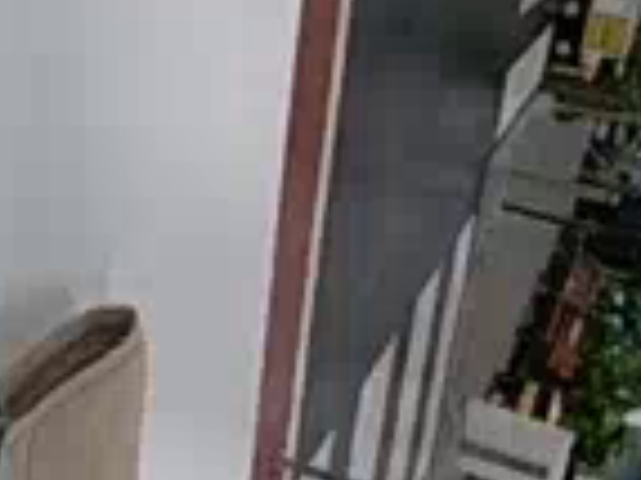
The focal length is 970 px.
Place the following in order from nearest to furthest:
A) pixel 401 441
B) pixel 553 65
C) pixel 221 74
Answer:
pixel 221 74
pixel 401 441
pixel 553 65

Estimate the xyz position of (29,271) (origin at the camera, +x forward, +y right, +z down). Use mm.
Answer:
(440, -127, 13)

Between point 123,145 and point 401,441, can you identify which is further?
point 401,441

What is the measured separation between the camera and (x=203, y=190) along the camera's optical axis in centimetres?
58.5

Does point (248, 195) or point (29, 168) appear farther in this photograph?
point (248, 195)

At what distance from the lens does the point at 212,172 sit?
0.592 meters

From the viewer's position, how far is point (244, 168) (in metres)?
0.634

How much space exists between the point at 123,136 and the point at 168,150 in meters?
0.053

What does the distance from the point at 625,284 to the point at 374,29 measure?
763.5 centimetres

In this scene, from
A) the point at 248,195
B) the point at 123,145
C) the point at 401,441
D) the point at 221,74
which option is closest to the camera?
the point at 123,145

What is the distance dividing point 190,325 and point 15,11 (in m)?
0.282

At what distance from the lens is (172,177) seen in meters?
0.543

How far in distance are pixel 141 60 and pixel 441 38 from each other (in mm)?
4220

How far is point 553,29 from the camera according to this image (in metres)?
8.296

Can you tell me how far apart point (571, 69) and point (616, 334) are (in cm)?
315.2

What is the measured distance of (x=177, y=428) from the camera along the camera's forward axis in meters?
0.647

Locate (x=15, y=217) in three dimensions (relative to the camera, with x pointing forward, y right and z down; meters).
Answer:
(0.418, -0.127, -0.010)

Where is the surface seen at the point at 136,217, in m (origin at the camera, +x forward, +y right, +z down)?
(0.516, -0.095, -0.013)

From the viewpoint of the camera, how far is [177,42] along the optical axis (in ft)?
1.653

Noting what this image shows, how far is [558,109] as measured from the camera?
8.824 metres

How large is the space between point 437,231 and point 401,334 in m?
0.643

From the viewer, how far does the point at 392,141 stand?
4.189m

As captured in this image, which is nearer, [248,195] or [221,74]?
[221,74]
